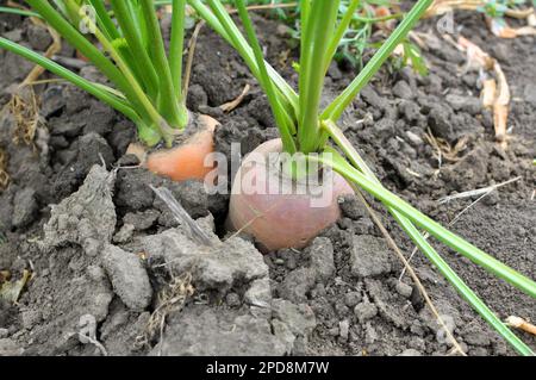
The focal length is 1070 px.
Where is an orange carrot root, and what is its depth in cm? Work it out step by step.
Pixel: (186, 155)
Edge pixels: (159, 174), (217, 124)
Size in the image = sqrt((217 - 159)^2 + (174 - 124)^2) = 77 px
Real size ≈ 3.4 cm
Depth = focal length * real size / size in the image = 1070 * 3.4 / 77 = 47.2 cm
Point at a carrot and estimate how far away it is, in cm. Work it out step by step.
Pixel: (280, 204)
Edge pixels: (232, 190), (337, 218)
Size in the image = sqrt((337 - 232)^2 + (218 - 190)^2) = 109 px
Real size ≈ 4.5 cm
Depth = focal length * real size / size in the image = 1070 * 4.5 / 109 = 44.2 cm
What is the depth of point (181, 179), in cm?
47.5
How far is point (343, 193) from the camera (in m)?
0.456
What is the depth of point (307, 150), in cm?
44.0
